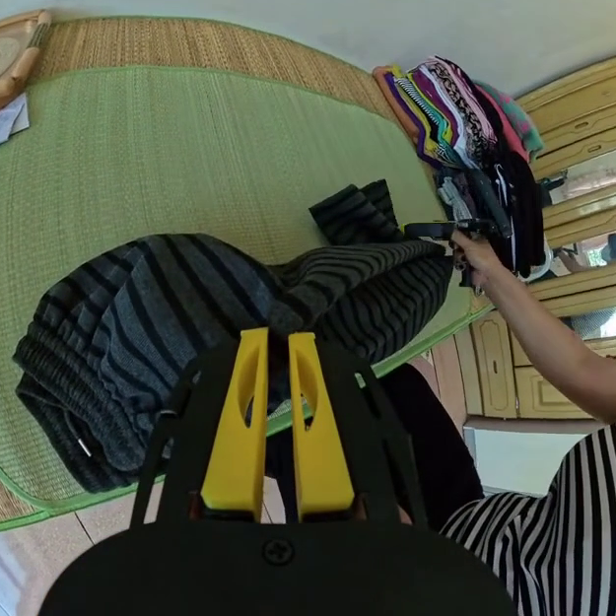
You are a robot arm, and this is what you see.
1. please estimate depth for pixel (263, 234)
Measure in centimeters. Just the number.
42.3
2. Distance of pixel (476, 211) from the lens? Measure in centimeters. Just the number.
79.0
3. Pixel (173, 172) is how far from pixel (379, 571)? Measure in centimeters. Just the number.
45.4
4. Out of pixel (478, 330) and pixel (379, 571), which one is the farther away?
pixel (478, 330)
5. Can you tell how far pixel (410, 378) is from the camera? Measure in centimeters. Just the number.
53.4
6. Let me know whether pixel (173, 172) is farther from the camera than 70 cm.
No
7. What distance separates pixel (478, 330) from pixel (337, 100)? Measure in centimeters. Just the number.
163.0
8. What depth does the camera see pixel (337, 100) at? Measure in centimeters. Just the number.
64.6
